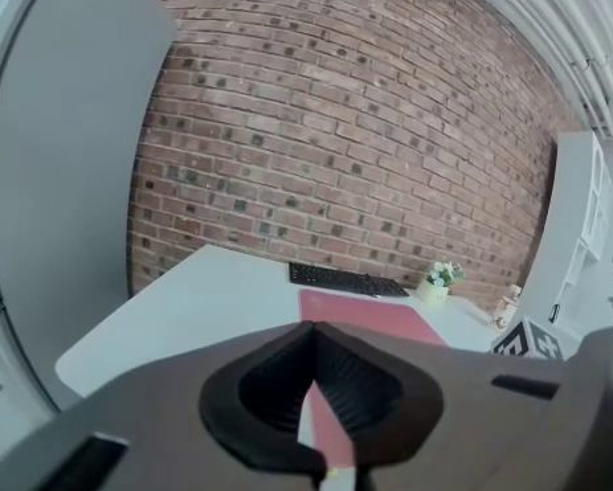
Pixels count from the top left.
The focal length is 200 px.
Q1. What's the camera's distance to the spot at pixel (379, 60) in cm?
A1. 54.3 centimetres.

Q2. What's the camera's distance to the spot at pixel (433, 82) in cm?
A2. 57.7 centimetres.

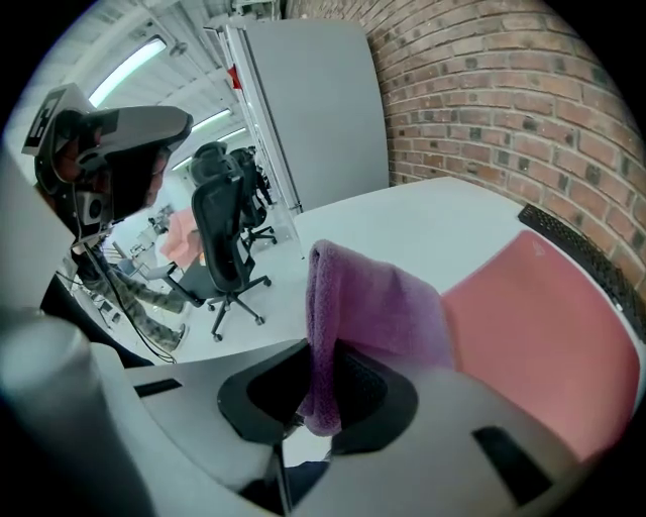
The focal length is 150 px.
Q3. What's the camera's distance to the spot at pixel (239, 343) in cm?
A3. 94.6 centimetres.

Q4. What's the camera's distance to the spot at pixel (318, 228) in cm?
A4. 31.7 centimetres.

